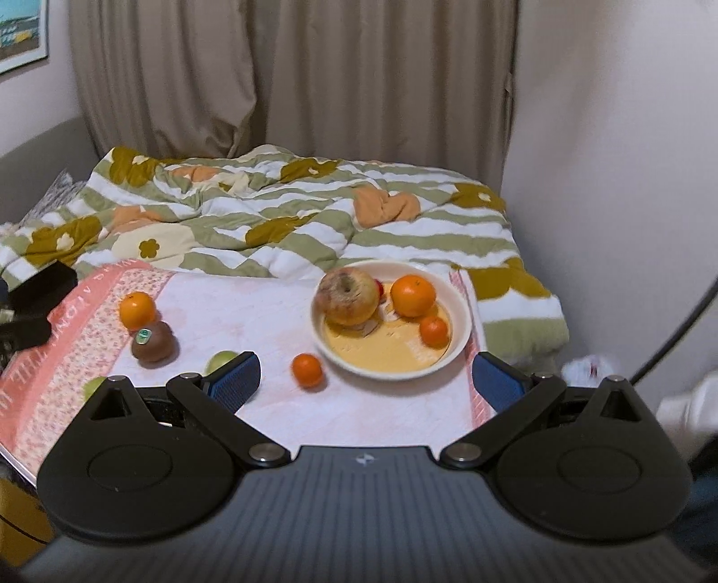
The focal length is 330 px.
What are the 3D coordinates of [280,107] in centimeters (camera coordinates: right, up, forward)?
(-36.9, 76.4, 132.1)

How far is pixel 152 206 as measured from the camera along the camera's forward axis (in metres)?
0.97

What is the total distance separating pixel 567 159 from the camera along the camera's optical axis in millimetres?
815

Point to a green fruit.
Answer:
[221,359]

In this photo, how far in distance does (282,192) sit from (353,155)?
1.752ft

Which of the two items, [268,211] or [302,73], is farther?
[302,73]

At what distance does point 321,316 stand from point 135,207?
3.106 ft

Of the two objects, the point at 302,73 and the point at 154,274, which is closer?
the point at 154,274

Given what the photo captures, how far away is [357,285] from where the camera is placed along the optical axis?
1.282 feet

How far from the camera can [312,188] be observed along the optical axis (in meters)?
1.14

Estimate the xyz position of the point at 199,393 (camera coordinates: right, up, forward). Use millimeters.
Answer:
(-44, -31, 79)

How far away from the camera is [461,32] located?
3.465 ft

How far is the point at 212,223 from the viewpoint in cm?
94.4

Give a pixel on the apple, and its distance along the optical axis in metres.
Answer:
(347, 296), 0.384 metres

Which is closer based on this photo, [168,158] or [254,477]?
[254,477]

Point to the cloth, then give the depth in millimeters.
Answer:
(251, 314), 434 millimeters

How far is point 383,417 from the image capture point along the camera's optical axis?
327 mm

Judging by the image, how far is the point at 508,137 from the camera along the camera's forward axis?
1.22 metres

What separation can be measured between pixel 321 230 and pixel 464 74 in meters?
0.97

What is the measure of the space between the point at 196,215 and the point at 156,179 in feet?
0.85

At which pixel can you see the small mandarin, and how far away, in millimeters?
(306, 370), 338 millimeters
